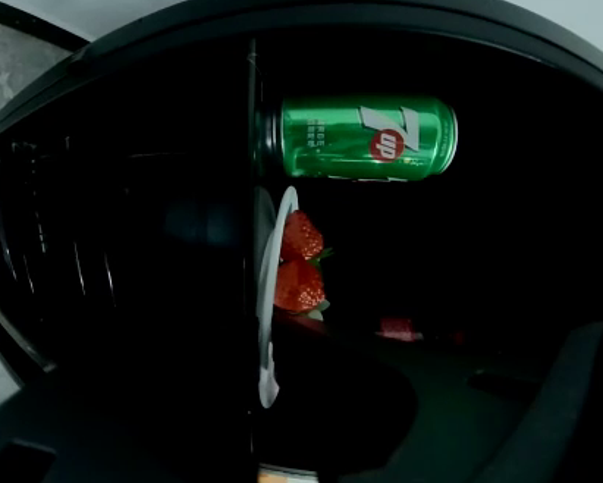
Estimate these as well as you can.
pixel 354,116 depth estimate: 113 millimeters
strawberries position in the image: 298,262
